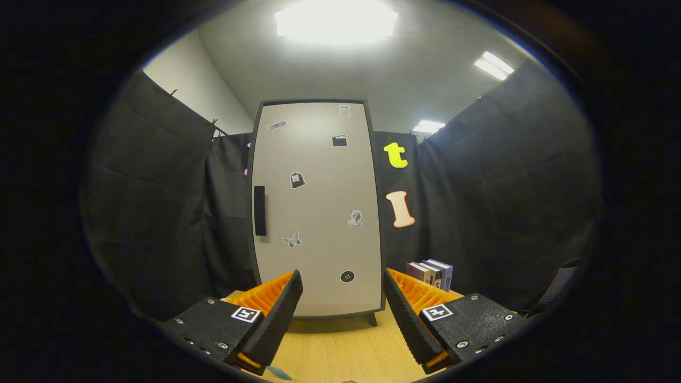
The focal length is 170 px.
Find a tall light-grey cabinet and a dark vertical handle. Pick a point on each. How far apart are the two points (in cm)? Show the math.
Tall light-grey cabinet: at (318, 207), depth ≈ 42.5 cm
Dark vertical handle: at (259, 210), depth ≈ 38.9 cm
Gap in the image plane ≈ 14.2 cm
Depth gap = 42.5 - 38.9 = 3.6 cm
Total distance = √(gap in the image plane² + depth gap²) = √(14.2² + 3.6²) = 14.6 cm
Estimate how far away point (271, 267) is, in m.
0.38
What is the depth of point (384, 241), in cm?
43.5
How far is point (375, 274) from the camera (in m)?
0.42
